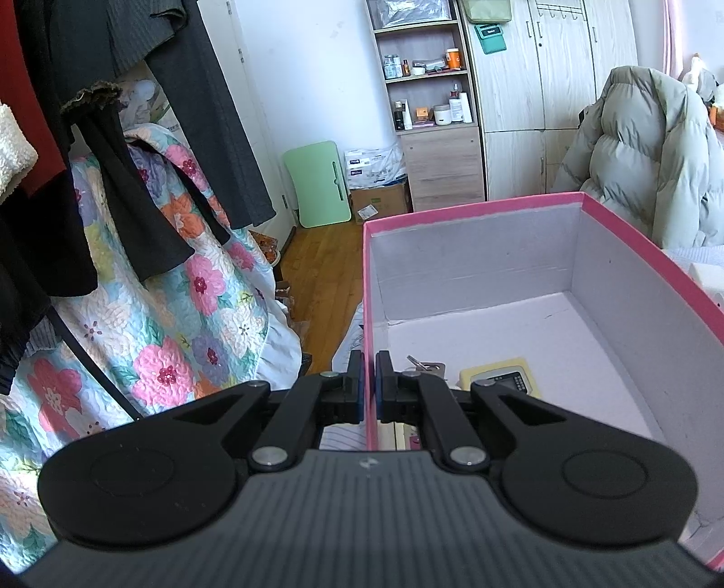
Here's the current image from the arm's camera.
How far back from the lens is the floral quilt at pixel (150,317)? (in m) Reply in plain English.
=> The distance between the lens and the floral quilt at pixel (150,317) is 0.566 metres.
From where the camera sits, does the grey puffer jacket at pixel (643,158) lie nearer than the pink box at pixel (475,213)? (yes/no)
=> No
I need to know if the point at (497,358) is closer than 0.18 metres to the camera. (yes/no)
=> No
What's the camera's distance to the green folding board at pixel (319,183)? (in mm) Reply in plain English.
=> Relative to the camera, the green folding board at pixel (319,183) sits at a depth of 2263 millimetres.
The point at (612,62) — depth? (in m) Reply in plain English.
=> The point at (612,62) lies at roughly 1.254 metres from the camera.
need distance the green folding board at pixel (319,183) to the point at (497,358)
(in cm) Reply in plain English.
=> The vector from the green folding board at pixel (319,183) to the point at (497,358) has a length of 216.8 centimetres.
